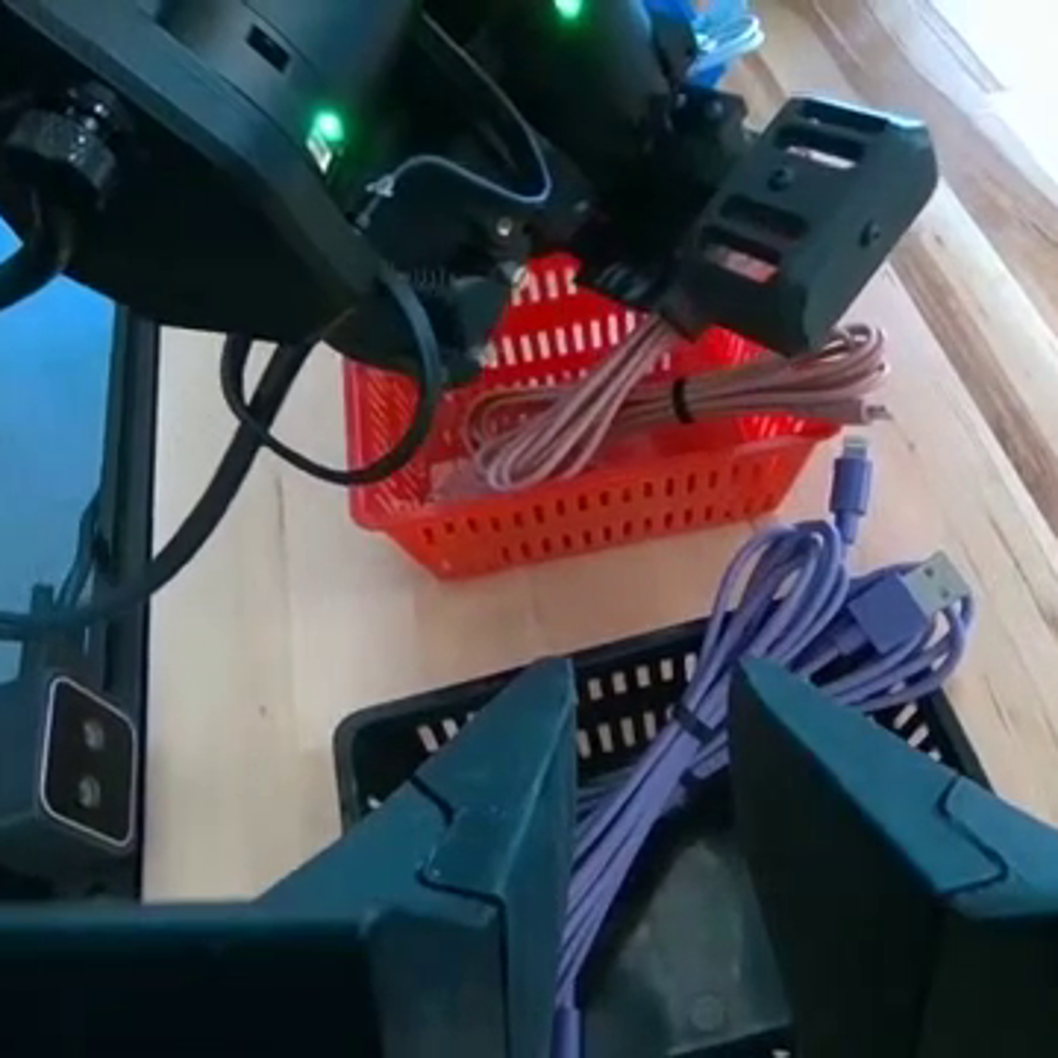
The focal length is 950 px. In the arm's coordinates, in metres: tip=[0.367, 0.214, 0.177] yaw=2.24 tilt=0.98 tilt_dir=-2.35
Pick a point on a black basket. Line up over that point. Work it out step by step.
Black basket: at (683, 997)
Spot straight below the gripper: (724, 979)
Gap right in the picture: about -0.012 m
Gap up in the picture: about -0.004 m
Picture right, in the arm's axes = (cos(yaw), sin(yaw)) = (cos(2.24), sin(2.24)) = (-0.620, 0.784)
Picture up, in the arm's axes = (-sin(yaw), cos(yaw)) = (-0.784, -0.620)
Move = gap right * picture right + gap up * picture up = -0.012 * (-0.620, 0.784) + (-0.004) * (-0.784, -0.620) = (0.011, -0.007) m
New position = tip + move = (0.367, 0.214) + (0.011, -0.007) = (0.378, 0.207) m
Distance to move = sqrt(0.011^2 + (-0.007)^2) = 0.013 m
Lined up before the move (within 0.02 m)? 0.013 < 0.02, so yes
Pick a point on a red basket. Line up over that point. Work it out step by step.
Red basket: at (695, 474)
Spot straight below the gripper: (724, 979)
Gap right in the picture: about 0.004 m
Gap up in the picture: about 0.140 m
Picture right, in the arm's axes = (cos(yaw), sin(yaw)) = (cos(2.24), sin(2.24)) = (-0.620, 0.784)
Picture up, in the arm's axes = (-sin(yaw), cos(yaw)) = (-0.784, -0.620)
Move = gap right * picture right + gap up * picture up = 0.004 * (-0.620, 0.784) + 0.140 * (-0.784, -0.620) = (-0.112, -0.084) m
New position = tip + move = (0.367, 0.214) + (-0.112, -0.084) = (0.255, 0.130) m
Distance to move = sqrt((-0.112)^2 + (-0.084)^2) = 0.140 m
Lined up before the move (within 0.02 m)? 0.140 >= 0.02, so no
